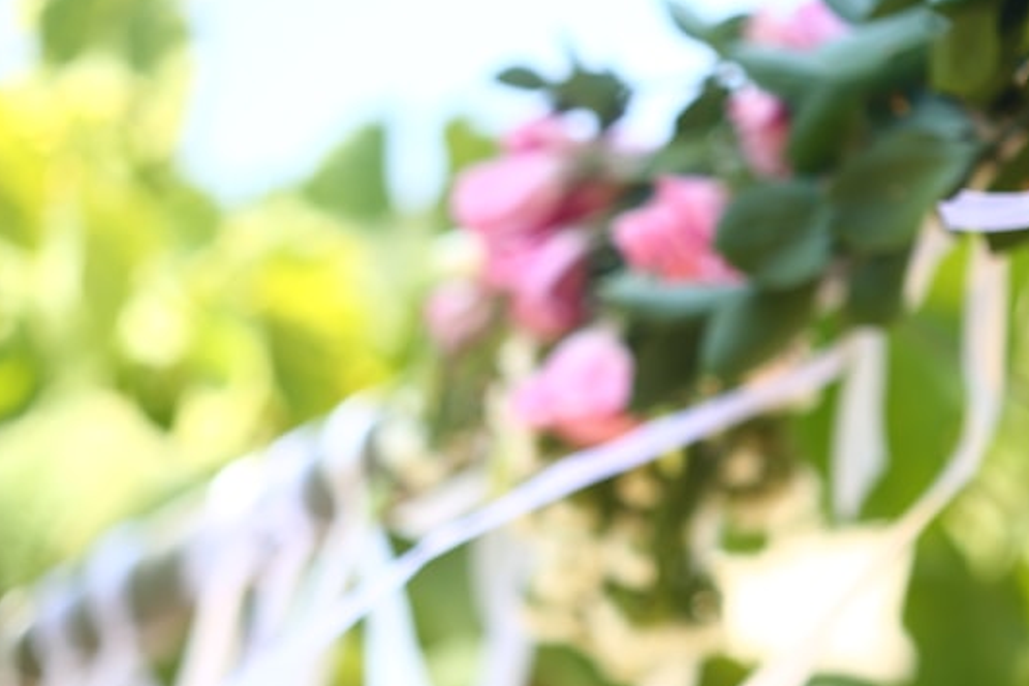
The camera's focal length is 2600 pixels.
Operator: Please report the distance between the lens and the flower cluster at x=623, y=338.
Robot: around 45.1 inches
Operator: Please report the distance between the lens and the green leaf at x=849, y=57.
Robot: around 36.2 inches
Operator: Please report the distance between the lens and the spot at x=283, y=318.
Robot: around 64.8 inches
